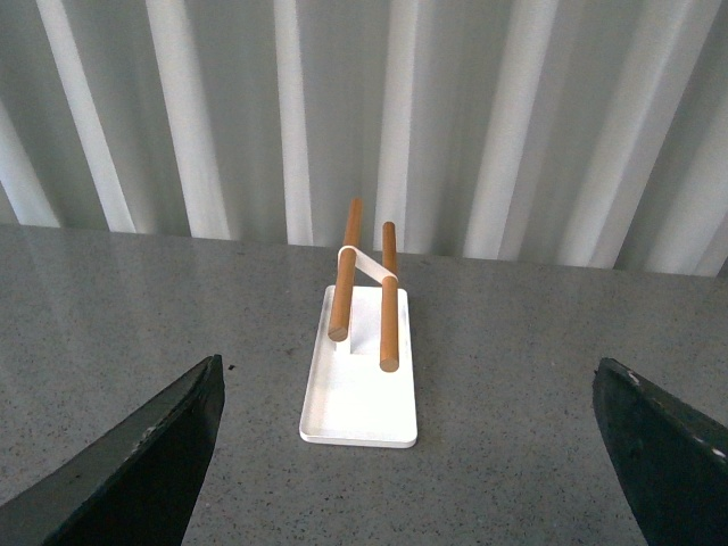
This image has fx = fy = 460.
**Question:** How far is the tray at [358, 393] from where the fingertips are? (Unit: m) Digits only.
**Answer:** 0.366

